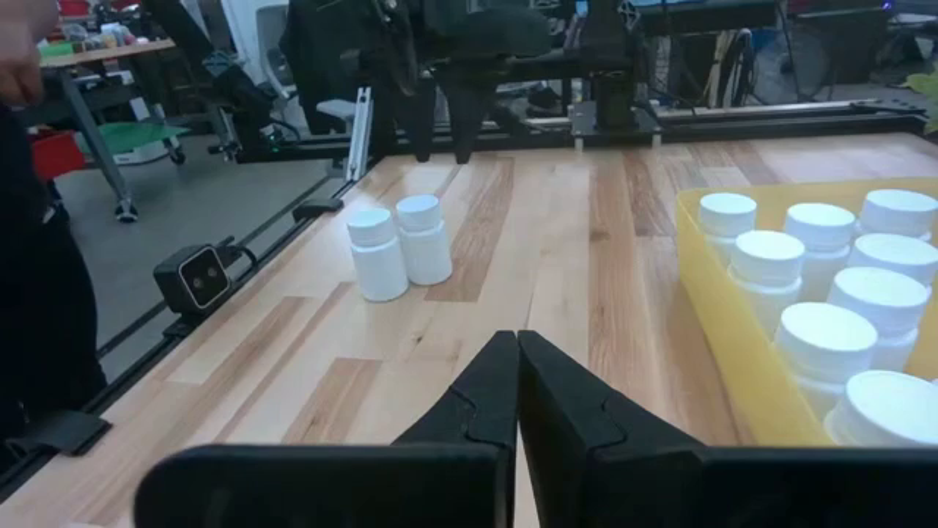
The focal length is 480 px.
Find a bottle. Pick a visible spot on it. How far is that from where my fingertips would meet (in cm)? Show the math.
Where the fingertips would meet: pixel (519, 347), depth: about 10.9 cm
Bottle: pixel (383, 283), depth: about 39.2 cm
Ahead = object depth - fingertip depth = 39.2 - 10.9 = 28.3 cm
Right of the fingertips: about -8.5 cm
Down from the fingertips: about -0.5 cm
Distance = sqrt(ahead^2 + right^2 + down^2) = sqrt(28.3^2 + (-8.5)^2 + (-0.5)^2) = 29.6 cm
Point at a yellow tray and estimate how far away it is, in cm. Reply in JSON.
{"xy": [770, 404], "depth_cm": 21.8}
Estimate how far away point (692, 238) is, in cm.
33.3
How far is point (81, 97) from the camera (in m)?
2.776
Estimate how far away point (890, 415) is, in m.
0.169
